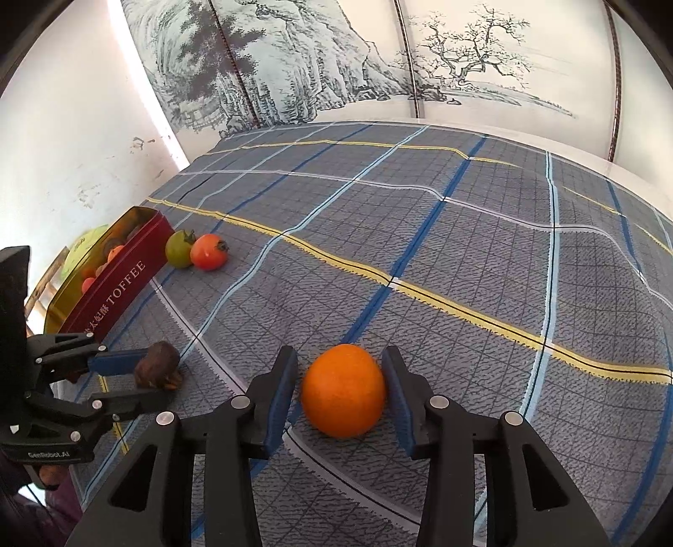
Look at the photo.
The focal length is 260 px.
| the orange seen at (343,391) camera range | 0.095 m. |
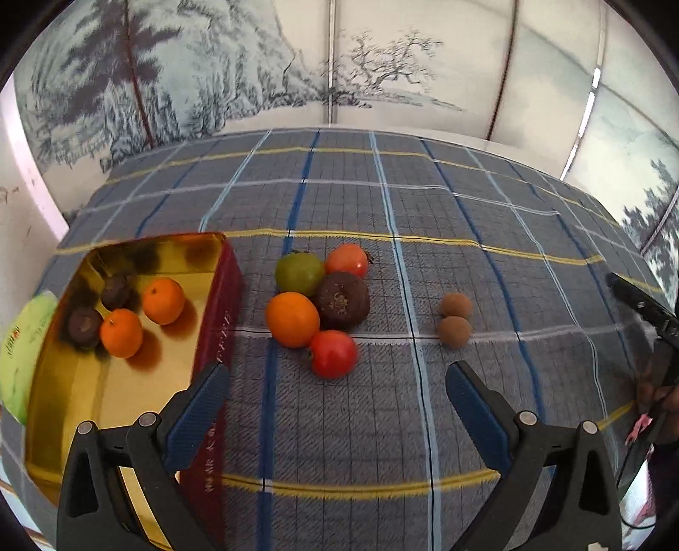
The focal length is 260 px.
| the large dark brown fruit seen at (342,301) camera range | 0.179 m. |
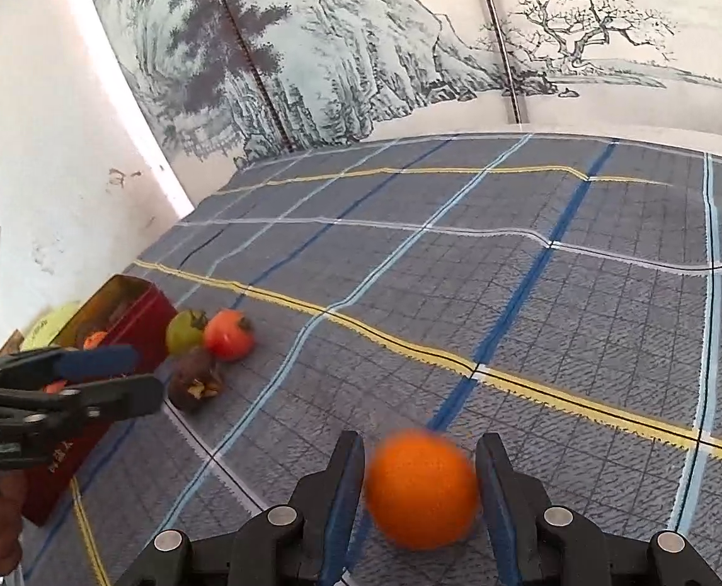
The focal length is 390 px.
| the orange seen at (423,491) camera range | 0.095 m. |
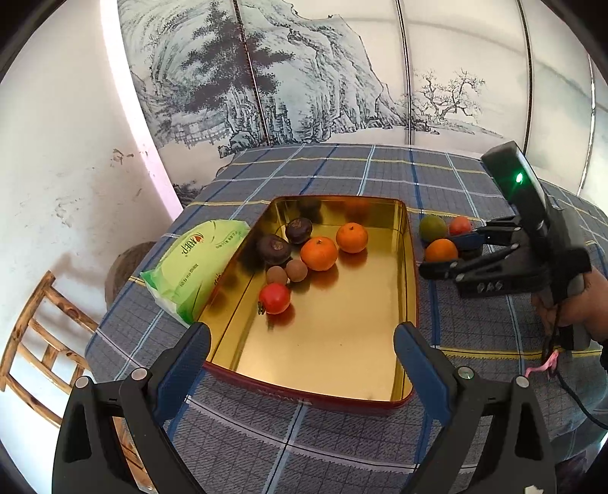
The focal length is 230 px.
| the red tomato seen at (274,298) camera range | 0.220 m. |
